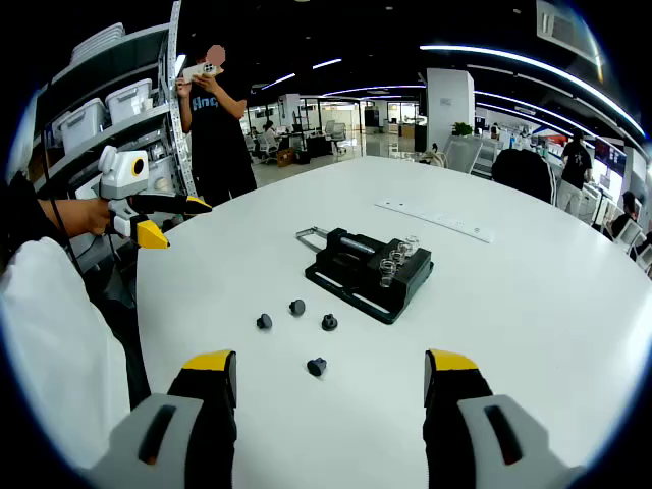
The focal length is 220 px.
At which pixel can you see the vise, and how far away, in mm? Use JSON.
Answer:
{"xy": [368, 271], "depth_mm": 262}

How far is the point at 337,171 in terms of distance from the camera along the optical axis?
843 mm

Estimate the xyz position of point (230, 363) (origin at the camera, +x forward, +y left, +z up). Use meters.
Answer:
(0.118, 0.066, -0.074)

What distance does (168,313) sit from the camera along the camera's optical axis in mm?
265

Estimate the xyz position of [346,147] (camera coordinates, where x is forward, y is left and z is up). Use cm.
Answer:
(509.3, -44.1, 268.8)

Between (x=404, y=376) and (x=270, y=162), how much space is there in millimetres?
5393

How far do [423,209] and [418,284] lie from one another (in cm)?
29.0

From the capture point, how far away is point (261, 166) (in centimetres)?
472.9

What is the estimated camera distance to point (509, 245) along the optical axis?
33.6 centimetres

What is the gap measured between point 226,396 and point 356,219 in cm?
41.7

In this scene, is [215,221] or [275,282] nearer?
[275,282]

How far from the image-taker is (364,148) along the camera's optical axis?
4957 millimetres

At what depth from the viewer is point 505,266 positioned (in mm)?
287

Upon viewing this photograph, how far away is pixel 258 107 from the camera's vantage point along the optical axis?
490.1 cm

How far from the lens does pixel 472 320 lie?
218 mm

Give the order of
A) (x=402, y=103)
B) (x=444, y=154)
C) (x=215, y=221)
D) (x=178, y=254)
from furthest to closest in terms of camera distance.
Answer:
(x=402, y=103) > (x=444, y=154) > (x=215, y=221) > (x=178, y=254)

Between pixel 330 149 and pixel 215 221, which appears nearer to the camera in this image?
pixel 215 221

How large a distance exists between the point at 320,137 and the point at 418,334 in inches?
207.64
